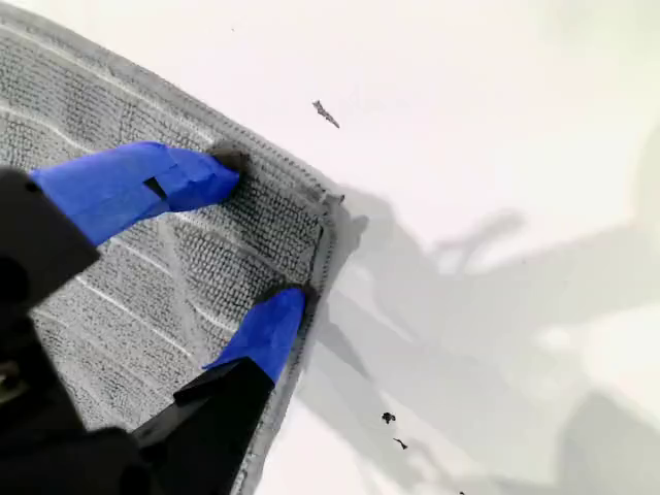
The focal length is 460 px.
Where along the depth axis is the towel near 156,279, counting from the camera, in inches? 6.1
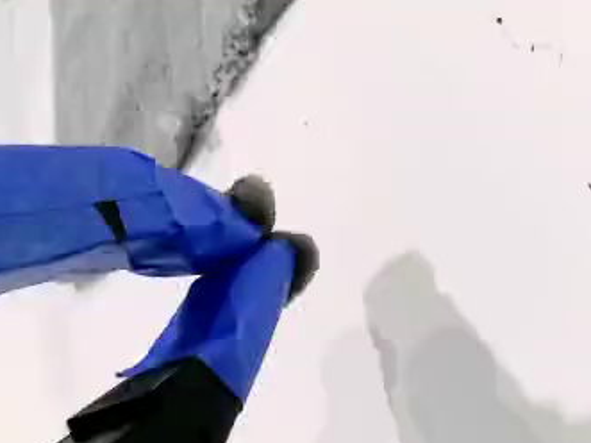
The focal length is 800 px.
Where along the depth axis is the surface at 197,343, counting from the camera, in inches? 4.4
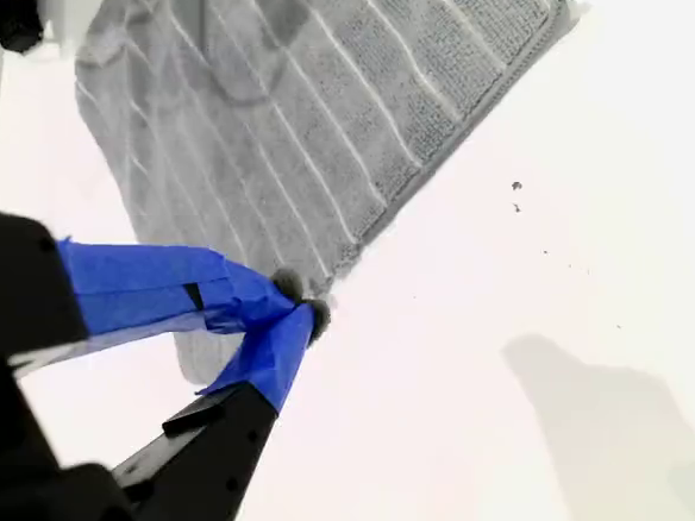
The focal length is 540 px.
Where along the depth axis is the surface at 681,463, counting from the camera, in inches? 6.8
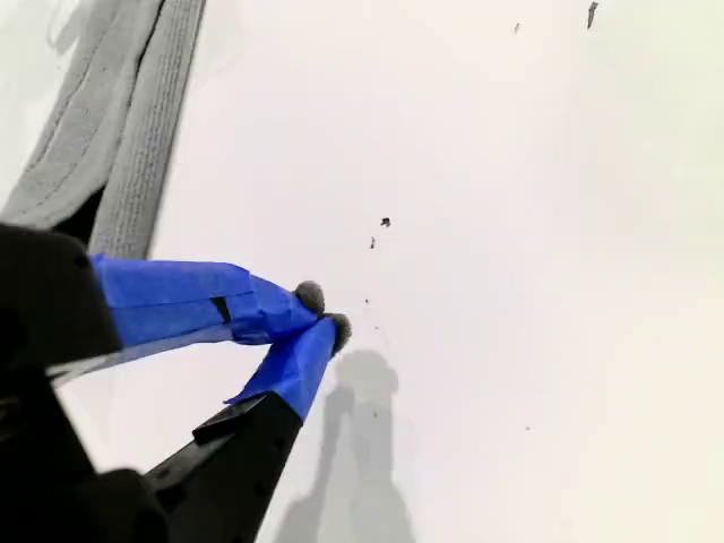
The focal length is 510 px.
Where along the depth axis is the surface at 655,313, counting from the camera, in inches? 4.7
